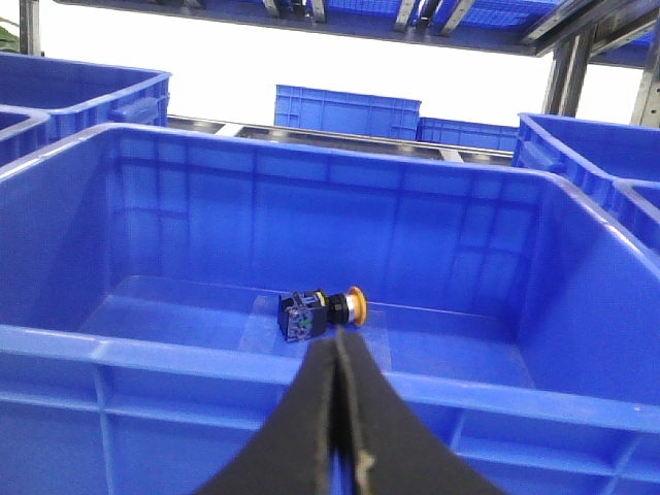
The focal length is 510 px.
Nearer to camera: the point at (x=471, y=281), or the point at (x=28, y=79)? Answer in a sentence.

That's the point at (x=471, y=281).

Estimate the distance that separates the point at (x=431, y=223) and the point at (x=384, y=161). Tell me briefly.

Roughly 7.8 centimeters in a straight line.

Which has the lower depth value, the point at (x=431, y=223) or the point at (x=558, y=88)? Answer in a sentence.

The point at (x=431, y=223) is in front.

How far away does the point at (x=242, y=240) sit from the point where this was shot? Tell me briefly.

Close to 51.0 centimeters.

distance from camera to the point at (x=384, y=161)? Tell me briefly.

About 46.8 centimeters from the camera.

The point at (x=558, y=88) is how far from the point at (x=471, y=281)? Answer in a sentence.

That's roughly 133.4 centimeters.

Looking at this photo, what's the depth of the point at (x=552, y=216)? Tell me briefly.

44.8 centimeters from the camera.

